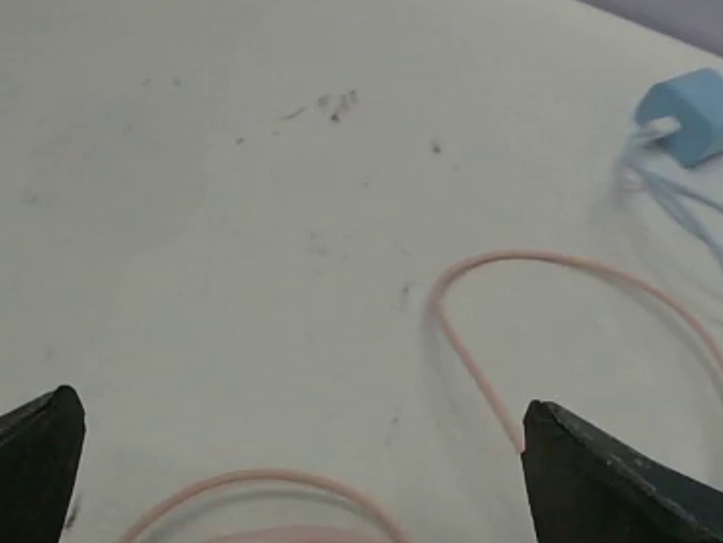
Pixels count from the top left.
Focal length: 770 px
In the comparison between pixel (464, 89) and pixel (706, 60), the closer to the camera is pixel (464, 89).
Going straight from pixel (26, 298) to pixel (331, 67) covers 7.5 in.
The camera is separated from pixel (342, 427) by 10.2 in.
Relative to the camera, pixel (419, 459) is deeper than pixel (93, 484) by 1.4 in.
